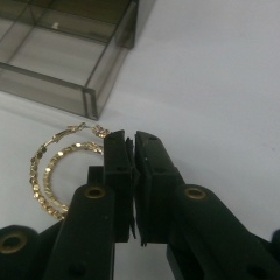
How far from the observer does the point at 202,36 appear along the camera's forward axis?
20.7 centimetres

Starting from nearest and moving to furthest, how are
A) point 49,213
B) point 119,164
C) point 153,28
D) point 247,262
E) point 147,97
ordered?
point 247,262 → point 119,164 → point 49,213 → point 147,97 → point 153,28

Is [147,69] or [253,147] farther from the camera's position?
[147,69]

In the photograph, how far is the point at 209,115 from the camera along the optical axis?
6.72 inches

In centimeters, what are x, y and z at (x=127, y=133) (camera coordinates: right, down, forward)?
(-0.8, -0.4, 15.7)

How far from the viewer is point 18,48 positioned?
0.592 feet

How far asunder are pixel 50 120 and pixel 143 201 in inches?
3.91

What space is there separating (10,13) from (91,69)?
0.092m

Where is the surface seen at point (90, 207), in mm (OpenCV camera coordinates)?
(-13, 17, 63)

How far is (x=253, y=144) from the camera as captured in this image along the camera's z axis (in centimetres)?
16.4

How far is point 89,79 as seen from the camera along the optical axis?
0.136 meters

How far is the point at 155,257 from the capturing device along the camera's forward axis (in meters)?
0.126

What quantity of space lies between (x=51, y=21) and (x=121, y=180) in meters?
0.173

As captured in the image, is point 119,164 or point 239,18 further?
point 239,18

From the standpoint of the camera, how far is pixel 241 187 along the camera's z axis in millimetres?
149

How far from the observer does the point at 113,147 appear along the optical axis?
0.089 m

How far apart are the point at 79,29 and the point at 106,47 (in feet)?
0.204
